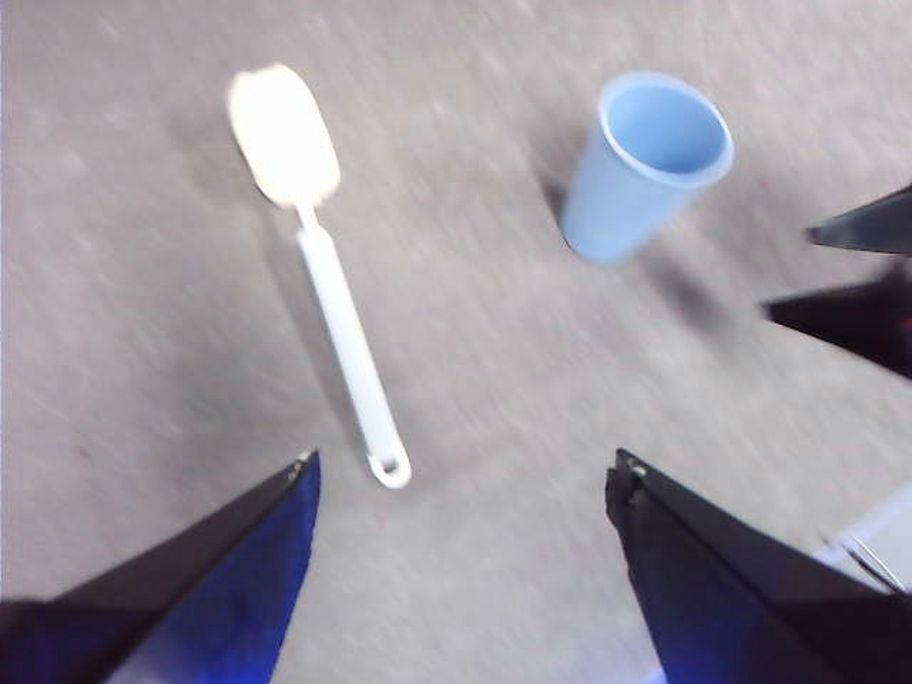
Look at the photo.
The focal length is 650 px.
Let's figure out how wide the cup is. 75 mm
